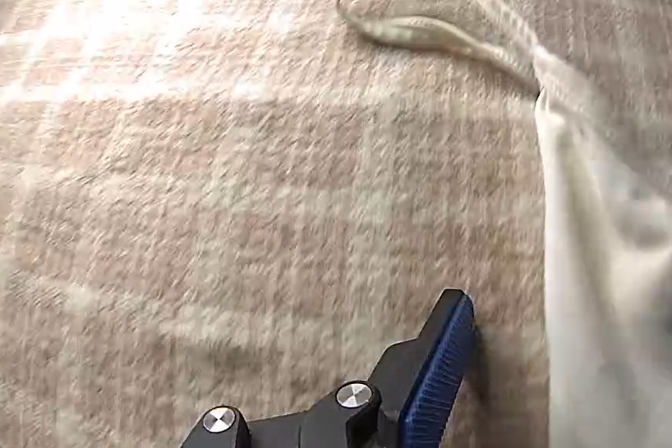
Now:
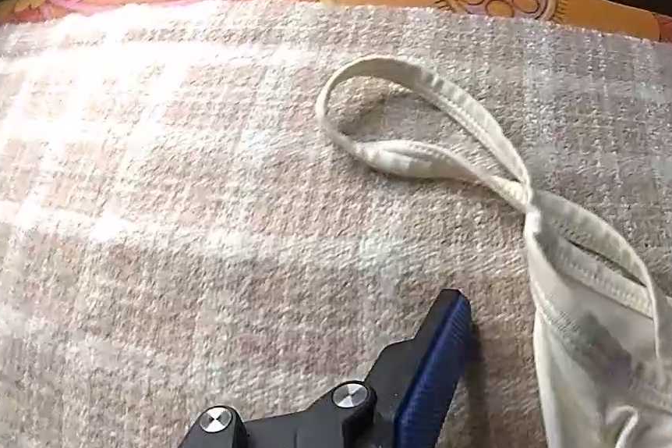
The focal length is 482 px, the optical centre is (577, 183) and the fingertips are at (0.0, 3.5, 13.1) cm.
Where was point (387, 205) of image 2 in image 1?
[390, 66]
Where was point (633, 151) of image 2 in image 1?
[602, 40]
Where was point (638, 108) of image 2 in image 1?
[608, 11]
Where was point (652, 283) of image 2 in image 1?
[613, 132]
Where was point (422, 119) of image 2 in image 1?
[423, 0]
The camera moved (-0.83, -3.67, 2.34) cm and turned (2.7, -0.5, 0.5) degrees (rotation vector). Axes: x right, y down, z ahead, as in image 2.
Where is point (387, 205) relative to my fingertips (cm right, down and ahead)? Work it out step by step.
In image 1: (390, 66)
Lens distortion: too large to triangulate
Depth ≈ 12.2 cm
Right of the camera ≈ -5.1 cm
Down from the camera ≈ 0.6 cm
Offset = (right, down, depth) - fingertips = (-5.1, 0.6, 12.2) - (0.0, 3.5, 13.1) = (-5.1, -2.9, -0.9) cm
Between the fingers? no
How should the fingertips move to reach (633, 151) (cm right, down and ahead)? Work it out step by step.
In image 1: (602, 40)
Lens distortion: small
With the camera's turn undone = (602, 40) rotated by (-2.7, 0.5, -0.5) degrees = (605, 64)
Disparity in y = 64 - 151 = -87 px
Pixels from centre = 64 - 183 = -119 px
Depth = (focal length × move down - pixels from centre × move ahead) / disparity = (482 × (-3.67) - (-119) × 2.34) / (-87) = (-1768.94 - (-278.46)) / (-87) = -1490.48 / (-87) = 17.1 cm
Right of the camera = (x - centre x) × depth / focal length = (633 - 577) × 17.1 / 482 = 2.0 cm
Down from the camera = (y - centre y) × depth / focal length = (151 - 183) × 17.1 / 482 = -1.1 cm
Offset = (right, down, depth) - fingertips = (2.0, -1.1, 17.1) - (0.0, 3.5, 13.1) = (2.0, -4.6, 4.0) cm
Between the fingers? no
